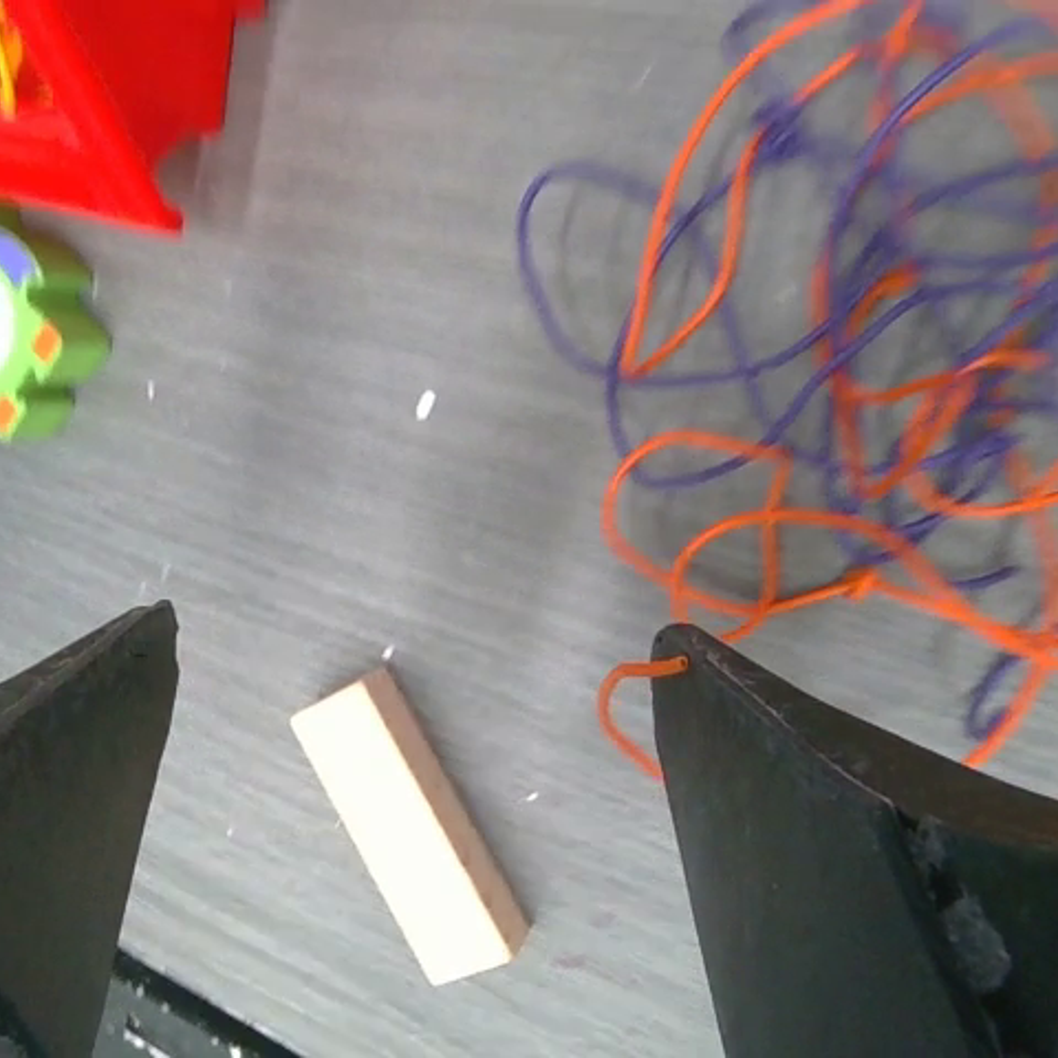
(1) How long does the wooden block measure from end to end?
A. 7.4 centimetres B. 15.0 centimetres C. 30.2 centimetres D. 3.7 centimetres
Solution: A.
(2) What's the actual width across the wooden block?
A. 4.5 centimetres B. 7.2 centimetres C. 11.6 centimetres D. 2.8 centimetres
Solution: D.
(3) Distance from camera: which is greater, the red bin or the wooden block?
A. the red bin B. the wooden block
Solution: B.
